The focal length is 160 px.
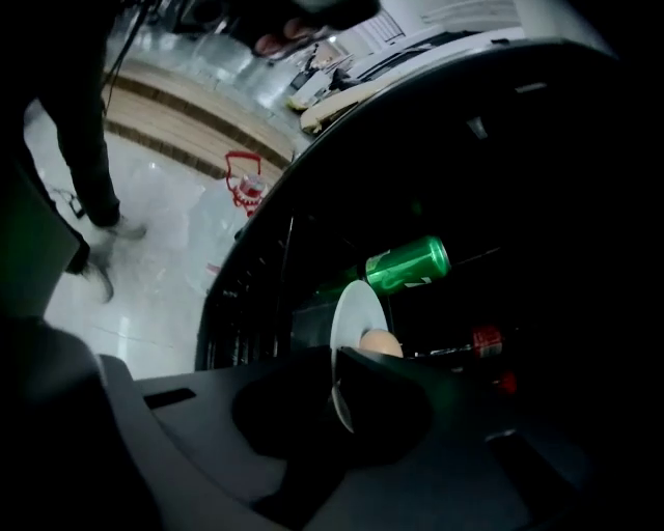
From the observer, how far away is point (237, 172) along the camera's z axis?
2.524 ft

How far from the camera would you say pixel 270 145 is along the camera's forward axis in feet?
2.963

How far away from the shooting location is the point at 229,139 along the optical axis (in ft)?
2.450

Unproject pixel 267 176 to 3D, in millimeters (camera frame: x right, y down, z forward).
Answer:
(-462, -612, 941)

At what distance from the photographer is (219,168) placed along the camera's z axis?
67.1cm

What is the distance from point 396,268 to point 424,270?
3.6cm

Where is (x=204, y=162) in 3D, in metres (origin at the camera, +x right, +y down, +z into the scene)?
(-0.698, -0.560, 0.607)

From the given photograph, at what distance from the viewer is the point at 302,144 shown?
1.168 metres

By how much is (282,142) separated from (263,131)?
0.606ft

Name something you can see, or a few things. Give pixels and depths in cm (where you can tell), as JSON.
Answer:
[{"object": "egg", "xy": [381, 343]}, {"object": "plate", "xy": [348, 312]}, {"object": "green can", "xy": [407, 264], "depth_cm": 19.4}]

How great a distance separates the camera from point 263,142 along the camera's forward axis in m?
0.855

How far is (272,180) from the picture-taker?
96.9 centimetres

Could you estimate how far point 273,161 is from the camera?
0.989m
